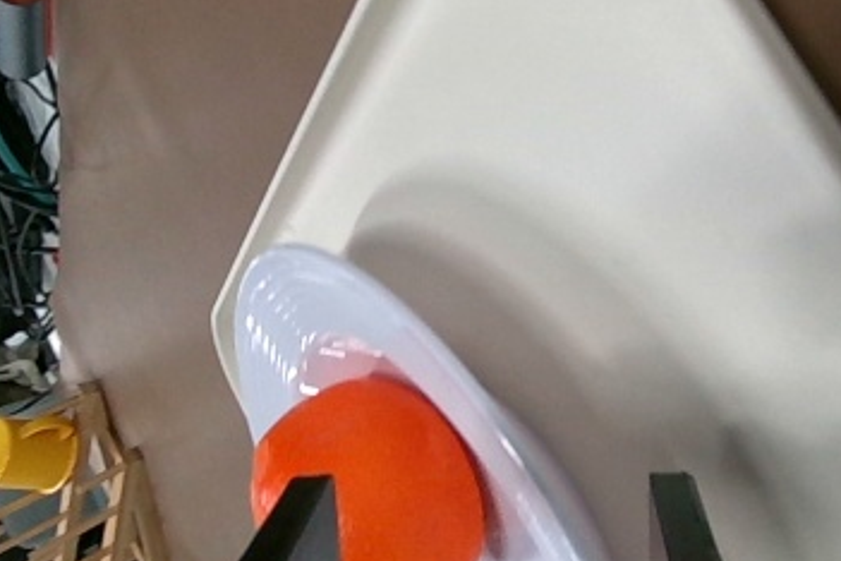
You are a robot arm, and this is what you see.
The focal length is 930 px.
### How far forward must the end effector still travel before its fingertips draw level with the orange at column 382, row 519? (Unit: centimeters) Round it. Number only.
8

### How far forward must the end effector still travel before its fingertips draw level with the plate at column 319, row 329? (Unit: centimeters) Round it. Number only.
12

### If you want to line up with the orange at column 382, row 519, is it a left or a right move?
left

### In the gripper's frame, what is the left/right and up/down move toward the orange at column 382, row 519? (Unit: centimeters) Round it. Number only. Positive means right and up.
(-3, -4)

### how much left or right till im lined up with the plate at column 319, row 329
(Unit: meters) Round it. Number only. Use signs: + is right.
-0.06

